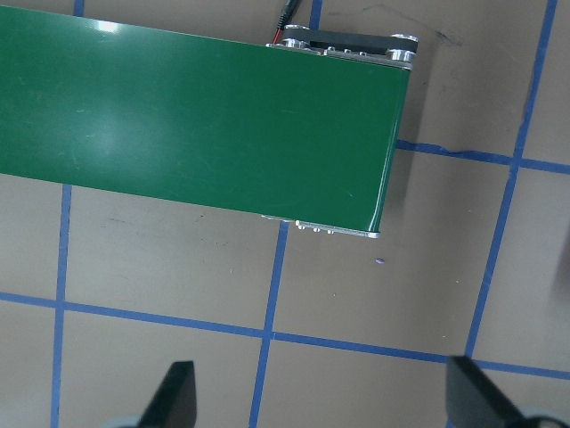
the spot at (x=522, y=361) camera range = 490 millimetres
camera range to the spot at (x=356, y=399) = 501 millimetres
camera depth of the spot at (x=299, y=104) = 369 millimetres
